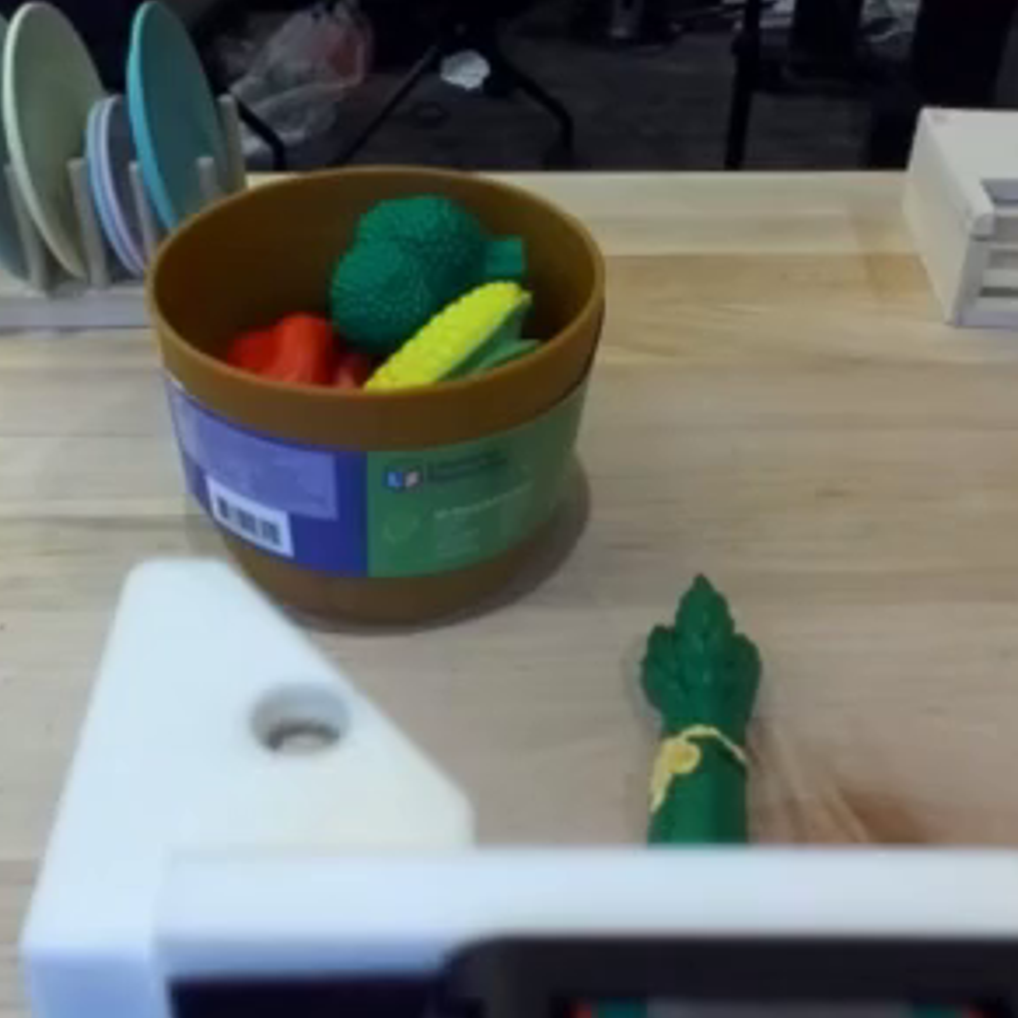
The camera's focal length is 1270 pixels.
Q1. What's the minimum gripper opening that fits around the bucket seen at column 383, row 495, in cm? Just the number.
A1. 12.0

